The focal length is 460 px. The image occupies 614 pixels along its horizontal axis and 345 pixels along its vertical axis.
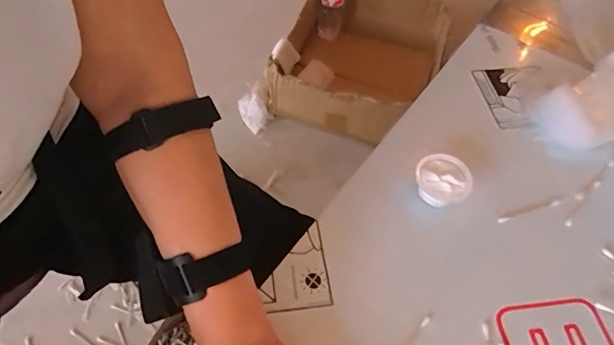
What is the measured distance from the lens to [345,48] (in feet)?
3.94

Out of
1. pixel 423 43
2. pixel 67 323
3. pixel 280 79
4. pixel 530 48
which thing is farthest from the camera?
pixel 423 43

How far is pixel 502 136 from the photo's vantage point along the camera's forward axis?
1.685 feet

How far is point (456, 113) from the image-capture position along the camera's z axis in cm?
52.8

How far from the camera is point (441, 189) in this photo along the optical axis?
17.23 inches

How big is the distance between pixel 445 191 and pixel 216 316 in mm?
239

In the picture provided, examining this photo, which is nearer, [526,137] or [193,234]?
[193,234]

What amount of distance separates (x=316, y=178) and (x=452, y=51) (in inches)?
18.45

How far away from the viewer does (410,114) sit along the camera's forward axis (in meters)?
0.52

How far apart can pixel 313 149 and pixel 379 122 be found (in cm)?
15.9

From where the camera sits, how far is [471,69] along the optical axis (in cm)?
56.0

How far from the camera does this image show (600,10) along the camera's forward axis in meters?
0.64

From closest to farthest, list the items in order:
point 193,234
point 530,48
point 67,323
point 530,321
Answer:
1. point 193,234
2. point 530,321
3. point 530,48
4. point 67,323

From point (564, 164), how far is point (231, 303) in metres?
0.37

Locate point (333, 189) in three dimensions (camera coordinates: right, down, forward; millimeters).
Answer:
(55, 35, 955)

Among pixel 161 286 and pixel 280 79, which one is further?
pixel 280 79

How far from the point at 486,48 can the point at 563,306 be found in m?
0.33

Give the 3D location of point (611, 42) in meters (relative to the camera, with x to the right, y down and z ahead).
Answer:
(0.391, -0.168, 0.598)

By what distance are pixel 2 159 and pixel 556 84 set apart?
539 mm

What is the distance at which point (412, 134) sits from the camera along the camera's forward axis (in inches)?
19.95

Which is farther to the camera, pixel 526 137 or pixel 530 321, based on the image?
pixel 526 137

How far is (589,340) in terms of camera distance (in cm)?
39.8

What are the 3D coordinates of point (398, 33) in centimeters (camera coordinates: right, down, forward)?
(23.2, -35.5, 115.3)
